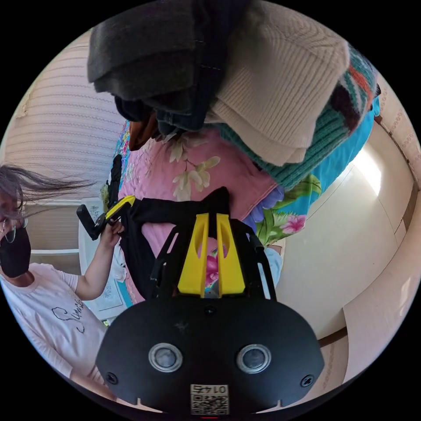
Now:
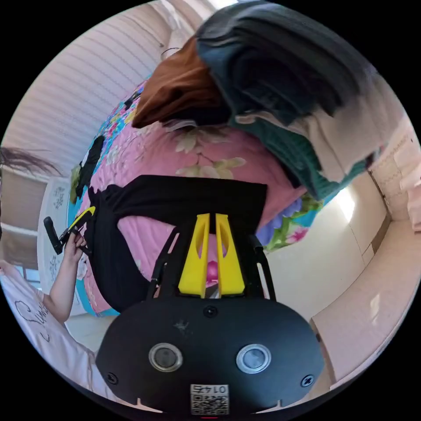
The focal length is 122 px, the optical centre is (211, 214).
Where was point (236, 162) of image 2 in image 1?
[212, 162]
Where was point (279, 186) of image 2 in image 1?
[253, 177]
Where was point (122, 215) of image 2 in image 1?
[143, 222]
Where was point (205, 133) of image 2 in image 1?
[188, 139]
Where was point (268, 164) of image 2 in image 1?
[240, 156]
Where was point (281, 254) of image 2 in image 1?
[305, 238]
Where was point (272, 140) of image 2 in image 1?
[223, 136]
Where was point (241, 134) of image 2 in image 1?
[216, 131]
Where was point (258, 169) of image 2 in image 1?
[231, 163]
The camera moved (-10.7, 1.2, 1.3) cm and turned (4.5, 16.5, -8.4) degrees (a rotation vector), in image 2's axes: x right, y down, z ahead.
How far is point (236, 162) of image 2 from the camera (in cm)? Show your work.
Match in image 1: (212, 162)
Lens distortion: small
Without the rotation = (212, 162) rotated by (-4.5, -16.5, 8.4) degrees = (184, 170)
Shift in x = 184 − 236 = -52 px
Pixels from centre = 184 − 211 = -27 px
Depth = (focal length × move right − pixels from centre × move ahead) / shift = (122 × (-10.7) − (-27) × 1.3) / (-52) = (-1305.4 − (-35.1)) / (-52) = -1270.3 / (-52) = 24.4 cm
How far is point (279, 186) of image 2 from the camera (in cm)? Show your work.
Match in image 1: (253, 177)
Lens distortion: too large to triangulate
Depth ≈ 20.4 cm
